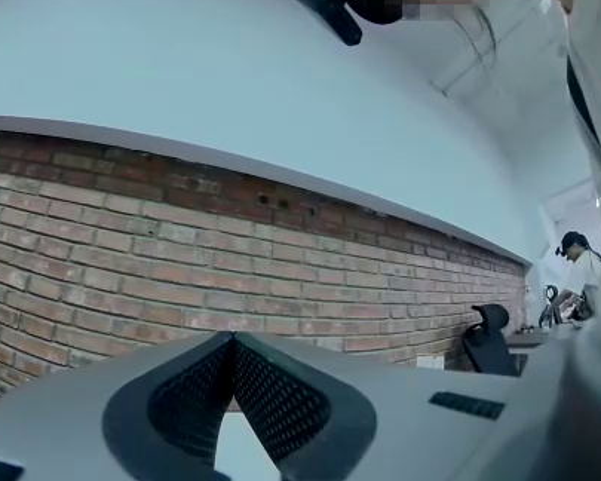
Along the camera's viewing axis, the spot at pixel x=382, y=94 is 117.5 cm out.
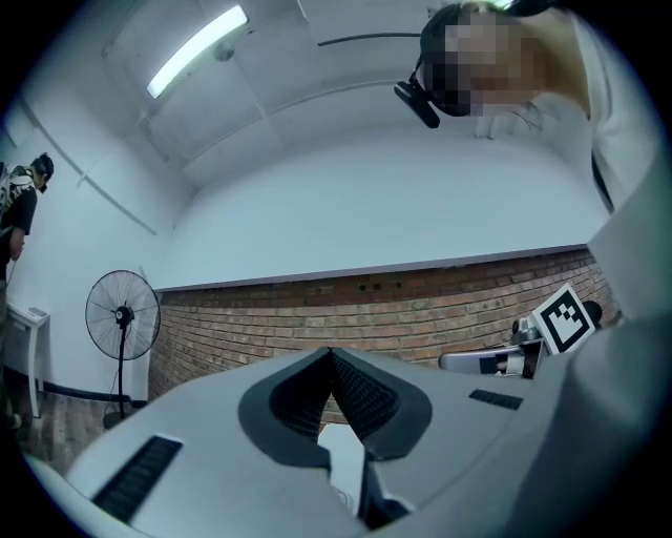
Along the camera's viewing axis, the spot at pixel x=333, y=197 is 106.2 cm out.
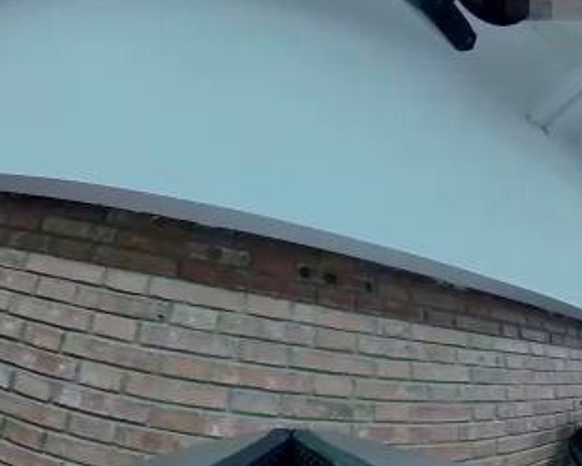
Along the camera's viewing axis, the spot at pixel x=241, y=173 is 74.3 cm out.
